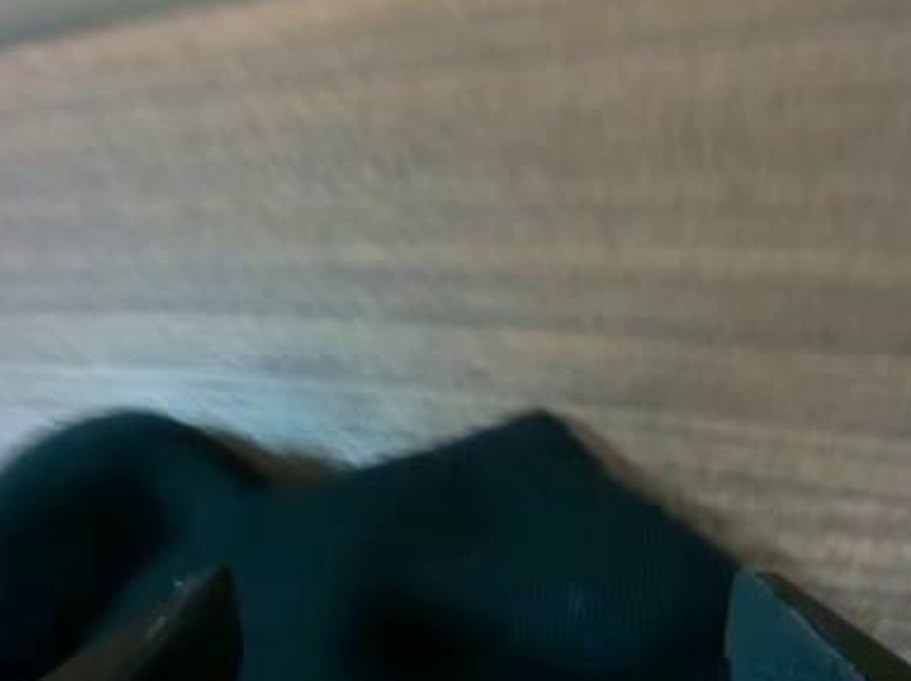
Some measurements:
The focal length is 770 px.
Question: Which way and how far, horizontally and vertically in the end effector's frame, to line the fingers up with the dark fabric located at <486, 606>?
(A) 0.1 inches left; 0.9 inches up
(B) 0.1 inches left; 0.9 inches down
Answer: B

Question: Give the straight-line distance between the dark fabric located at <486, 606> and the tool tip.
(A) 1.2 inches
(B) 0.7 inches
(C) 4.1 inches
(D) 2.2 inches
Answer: A

